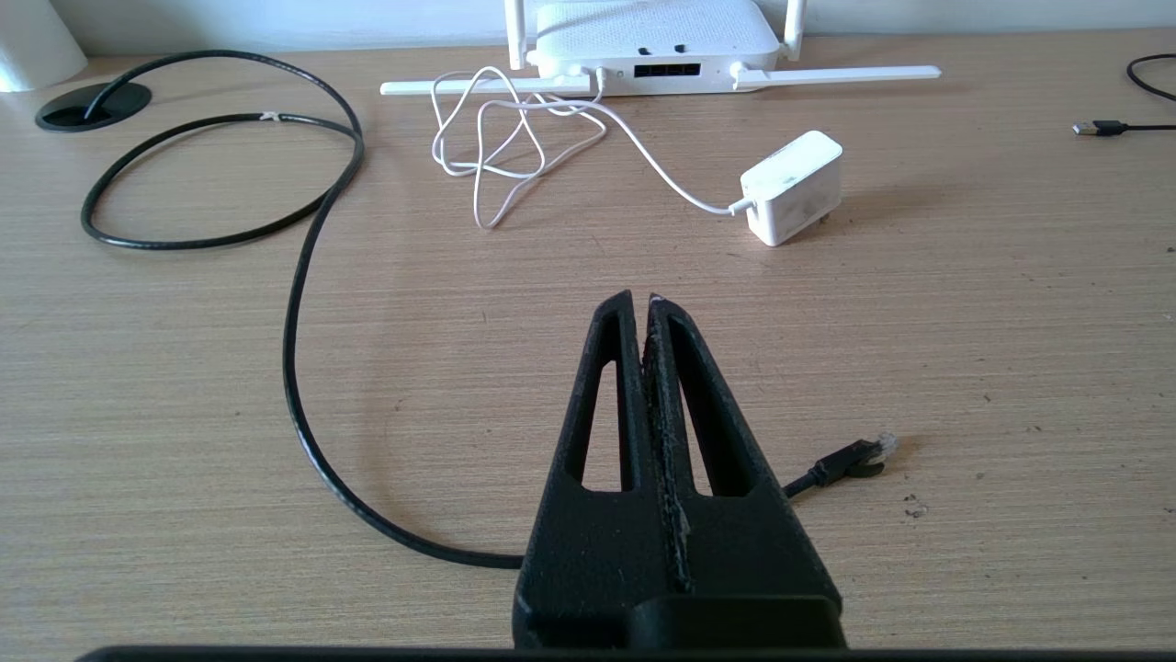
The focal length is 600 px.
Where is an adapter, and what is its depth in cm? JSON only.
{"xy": [792, 187], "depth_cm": 37.9}
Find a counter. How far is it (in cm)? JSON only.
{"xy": [1012, 349], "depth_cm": 33.7}
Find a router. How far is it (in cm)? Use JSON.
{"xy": [653, 41], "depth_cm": 52.4}
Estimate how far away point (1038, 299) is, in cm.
36.7
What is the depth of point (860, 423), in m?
0.304
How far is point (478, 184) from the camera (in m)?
0.435
